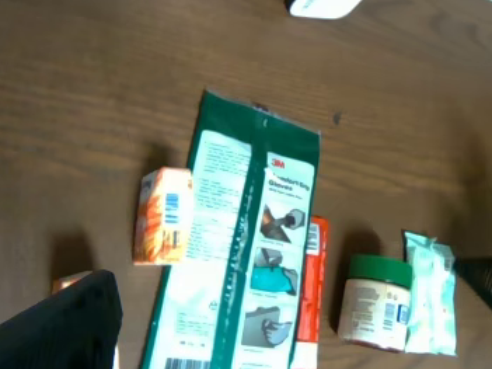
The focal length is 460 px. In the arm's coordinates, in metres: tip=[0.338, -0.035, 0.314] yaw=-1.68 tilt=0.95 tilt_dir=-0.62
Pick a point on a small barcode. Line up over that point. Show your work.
Small barcode: at (313, 226)
Going straight down, the gripper lands at: (68, 288)
Gap right in the picture ~ 0.221 m
Gap up in the picture ~ 0.065 m
Picture right, in the arm's axes = (cos(yaw), sin(yaw)) = (cos(-1.68), sin(-1.68)) = (-0.109, -0.994)
Picture up, in the arm's axes = (-sin(yaw), cos(yaw)) = (0.994, -0.109)
Move = gap right * picture right + gap up * picture up = 0.221 * (-0.109, -0.994) + 0.065 * (0.994, -0.109) = (0.041, -0.227) m
New position = tip + move = (0.338, -0.035) + (0.041, -0.227) = (0.379, -0.262) m
Distance to move = sqrt(0.041**2 + (-0.227)**2) = 0.231 m
Already lined up (within 0.02 m)? 0.231 >= 0.02, so no
